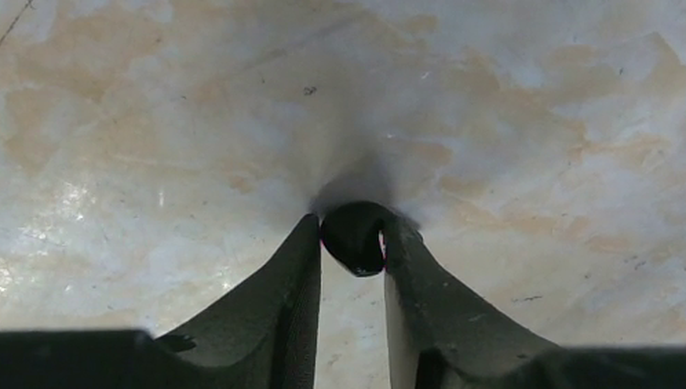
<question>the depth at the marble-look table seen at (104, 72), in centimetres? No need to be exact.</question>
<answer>The marble-look table seen at (104, 72) is at a depth of 11 cm.</answer>
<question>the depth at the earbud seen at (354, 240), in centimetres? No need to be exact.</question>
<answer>The earbud seen at (354, 240) is at a depth of 15 cm.</answer>
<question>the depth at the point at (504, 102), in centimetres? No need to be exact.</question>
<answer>The point at (504, 102) is at a depth of 14 cm.</answer>
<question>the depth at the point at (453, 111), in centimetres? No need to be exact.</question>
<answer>The point at (453, 111) is at a depth of 14 cm.</answer>
